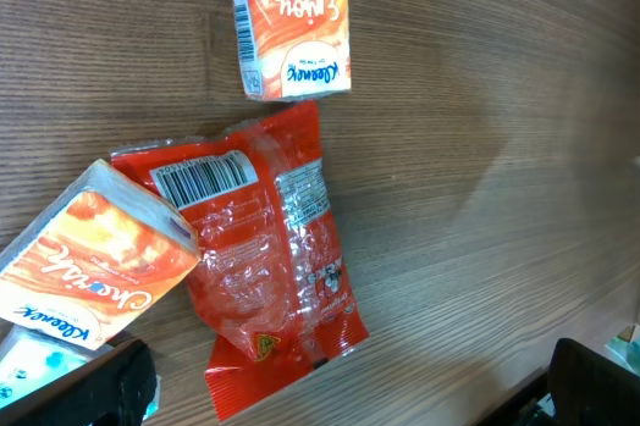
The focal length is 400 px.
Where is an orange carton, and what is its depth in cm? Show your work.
Position in the image: (103, 254)
Opposite edges: (30, 327), (159, 199)
Size in pixels = sqrt((159 - 30)^2 + (327 - 199)^2) = 182 px
Actual size: about 7.1 cm
Depth = focal length * actual size / size in pixels = 400 * 7.1 / 182 = 15.6 cm
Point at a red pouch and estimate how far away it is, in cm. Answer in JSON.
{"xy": [242, 182], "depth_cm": 19.0}
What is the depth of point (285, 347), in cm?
23.7
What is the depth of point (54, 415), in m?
0.065
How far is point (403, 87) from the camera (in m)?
0.279
